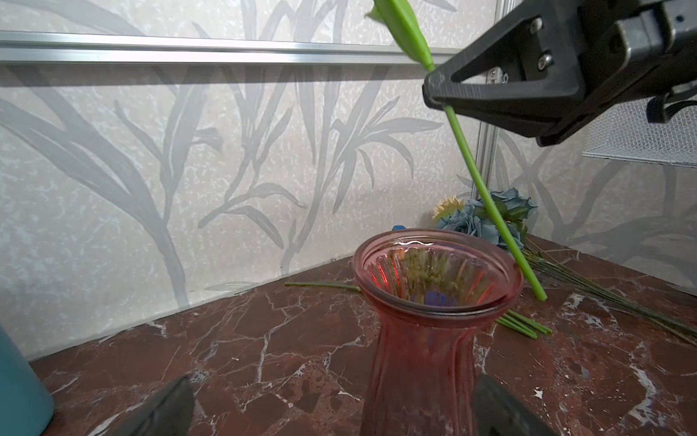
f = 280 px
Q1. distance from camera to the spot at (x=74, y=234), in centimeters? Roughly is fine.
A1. 41 cm

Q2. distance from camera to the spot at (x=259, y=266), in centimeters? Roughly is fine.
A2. 58 cm

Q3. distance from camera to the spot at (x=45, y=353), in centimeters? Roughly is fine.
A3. 41 cm

